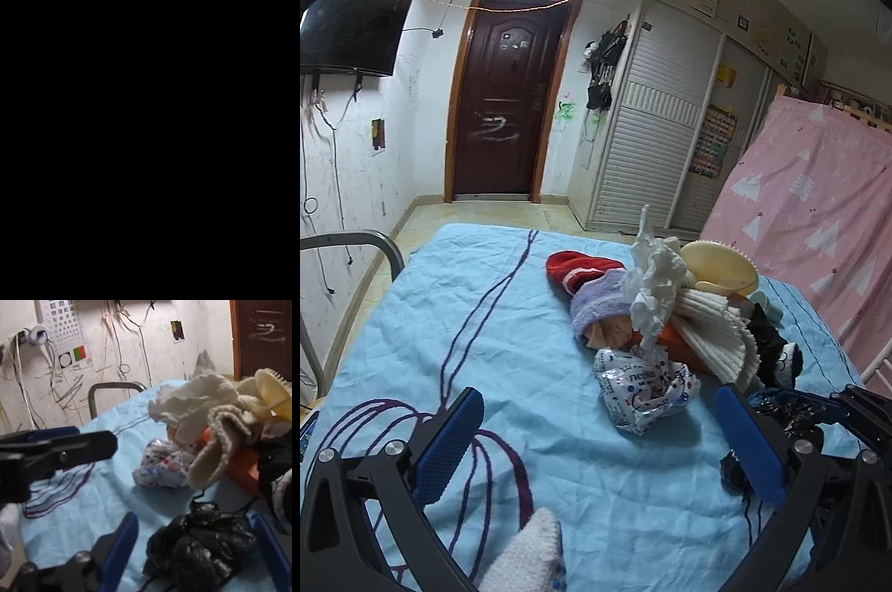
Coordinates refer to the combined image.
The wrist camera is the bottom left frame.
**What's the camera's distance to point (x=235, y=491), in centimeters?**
approx. 16.2 centimeters

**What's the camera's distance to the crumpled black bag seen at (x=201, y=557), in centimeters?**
approx. 8.0 centimeters

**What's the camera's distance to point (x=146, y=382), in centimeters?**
approx. 148.8 centimeters

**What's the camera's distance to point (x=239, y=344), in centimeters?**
approx. 212.9 centimeters

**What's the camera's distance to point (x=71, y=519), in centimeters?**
approx. 18.3 centimeters

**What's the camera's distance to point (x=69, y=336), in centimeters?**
approx. 89.9 centimeters

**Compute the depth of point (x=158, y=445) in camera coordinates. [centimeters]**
approx. 20.0 centimeters

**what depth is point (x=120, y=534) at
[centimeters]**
approx. 8.9 centimeters

